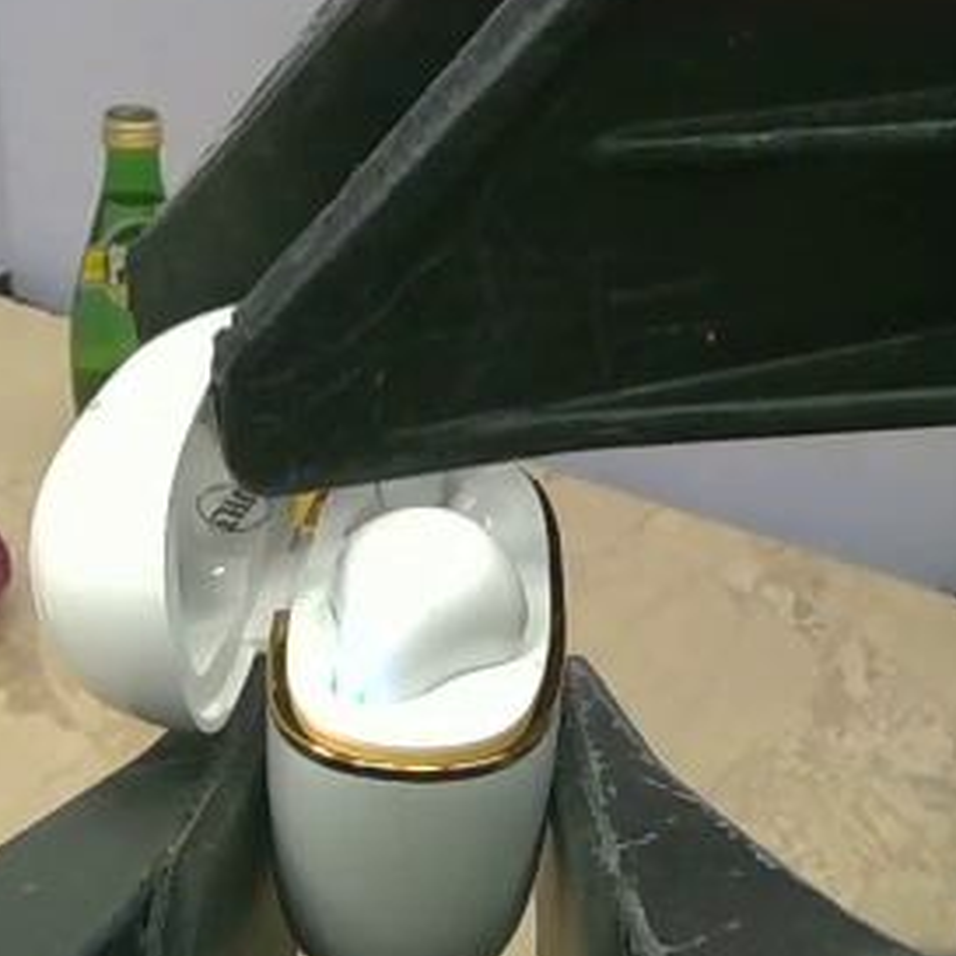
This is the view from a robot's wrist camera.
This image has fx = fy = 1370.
The earbud at column 425, row 593 measures 1.4 centimeters across.
The direct distance between the earbud at column 425, row 593 and the white charging case at column 176, row 576 works out to 1.8 centimeters.
